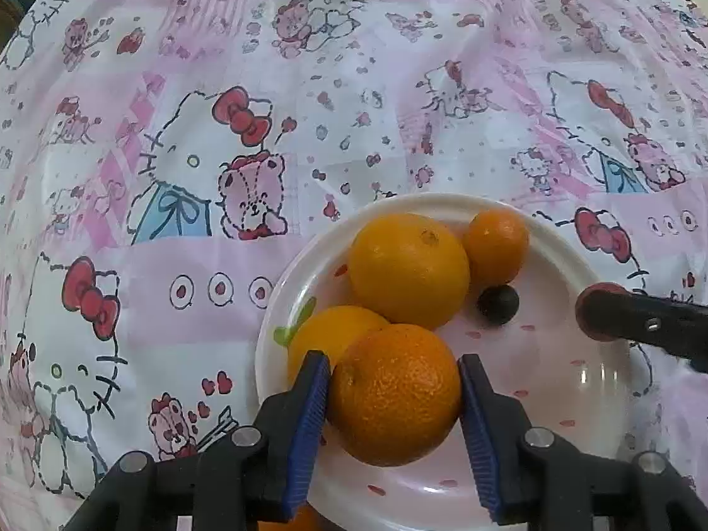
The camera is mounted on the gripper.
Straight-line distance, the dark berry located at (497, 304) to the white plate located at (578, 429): 8.6 centimeters.
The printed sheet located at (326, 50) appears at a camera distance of 27.9 centimeters.
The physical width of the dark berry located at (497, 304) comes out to 2.5 centimeters.
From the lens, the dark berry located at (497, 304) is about 21.2 centimeters away.
